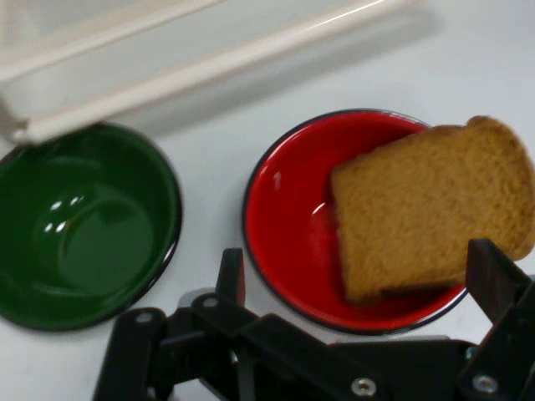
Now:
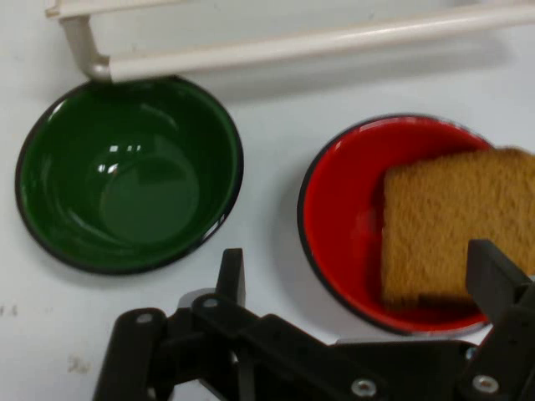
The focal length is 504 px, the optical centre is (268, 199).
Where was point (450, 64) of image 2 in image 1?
[380, 46]
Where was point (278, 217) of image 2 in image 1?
[236, 237]
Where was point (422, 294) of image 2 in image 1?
[383, 288]
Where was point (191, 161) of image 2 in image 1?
[139, 200]
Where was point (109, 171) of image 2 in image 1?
[59, 228]
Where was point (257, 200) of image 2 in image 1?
[212, 224]
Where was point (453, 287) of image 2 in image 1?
[410, 276]
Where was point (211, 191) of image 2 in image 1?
[162, 226]
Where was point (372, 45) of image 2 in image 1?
[287, 49]
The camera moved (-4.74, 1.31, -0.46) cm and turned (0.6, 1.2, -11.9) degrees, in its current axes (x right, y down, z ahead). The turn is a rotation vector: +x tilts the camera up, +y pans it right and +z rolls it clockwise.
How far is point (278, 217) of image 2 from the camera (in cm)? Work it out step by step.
In image 1: (236, 237)
Lens distortion: small
Corrected for the turn = (236, 237) rotated by (-0.6, -1.2, 11.9) degrees = (218, 234)
Shift in x = 218 − 278 = -60 px
Pixels from centre = 218 − 268 = -50 px
Depth = (focal length × move right − pixels from centre × move ahead) ÷ shift = (504 × (-4.74) − (-50) × (-0.46)) ÷ (-60) = (-2388.96 − 23) ÷ (-60) = -2411.96 ÷ (-60) = 40.2 cm
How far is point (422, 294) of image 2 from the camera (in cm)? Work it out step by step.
In image 1: (383, 288)
Lens distortion: small
Corrected for the turn = (383, 288) rotated by (-0.6, -1.2, 11.9) degrees = (351, 314)
Shift in x = 351 − 422 = -71 px
Pixels from centre = 351 − 268 = 83 px
Depth = (focal length × move right − pixels from centre × move ahead) ÷ shift = (504 × (-4.74) − 83 × (-0.46)) ÷ (-71) = (-2388.96 − (-38.18)) ÷ (-71) = -2350.78 ÷ (-71) = 33.1 cm
